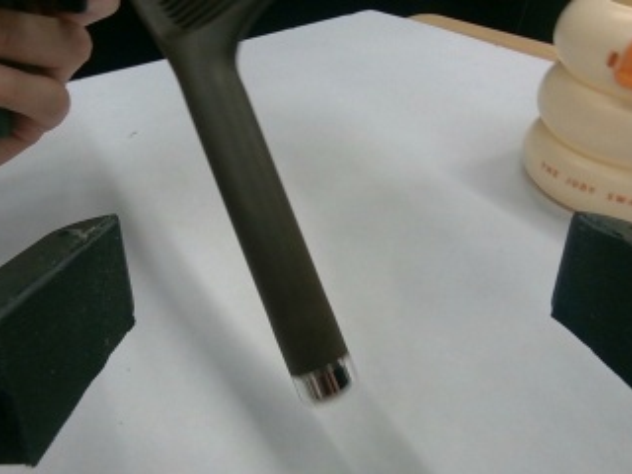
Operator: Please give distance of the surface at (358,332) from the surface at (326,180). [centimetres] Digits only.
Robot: 11.7
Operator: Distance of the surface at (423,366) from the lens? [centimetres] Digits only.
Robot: 17.0
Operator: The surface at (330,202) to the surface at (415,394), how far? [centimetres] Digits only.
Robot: 12.5
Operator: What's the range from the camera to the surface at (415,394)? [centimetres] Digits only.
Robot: 16.2
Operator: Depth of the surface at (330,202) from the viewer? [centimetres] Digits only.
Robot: 25.4
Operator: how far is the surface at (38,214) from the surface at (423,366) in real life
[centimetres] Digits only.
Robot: 23.8
